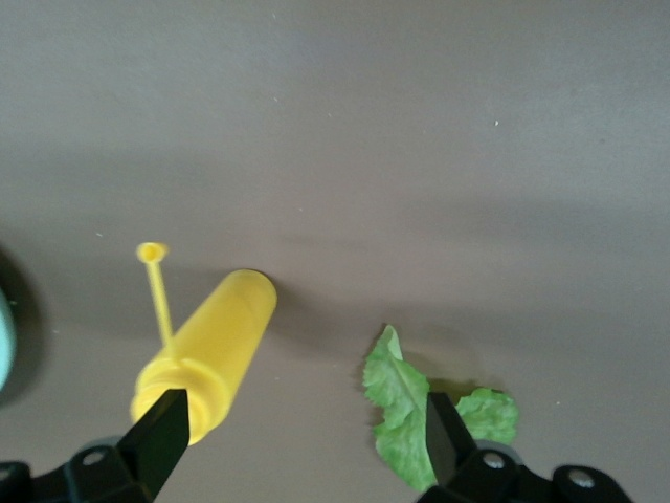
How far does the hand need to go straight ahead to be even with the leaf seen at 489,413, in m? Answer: Approx. 0.168 metres.
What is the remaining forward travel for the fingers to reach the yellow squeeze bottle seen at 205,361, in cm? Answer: 4.0 centimetres from the fingertips.
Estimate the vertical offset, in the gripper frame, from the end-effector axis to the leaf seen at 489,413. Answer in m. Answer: It's 0.097 metres down in the gripper's frame.
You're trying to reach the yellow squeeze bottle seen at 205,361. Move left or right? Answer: Left.
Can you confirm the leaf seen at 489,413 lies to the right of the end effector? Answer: yes
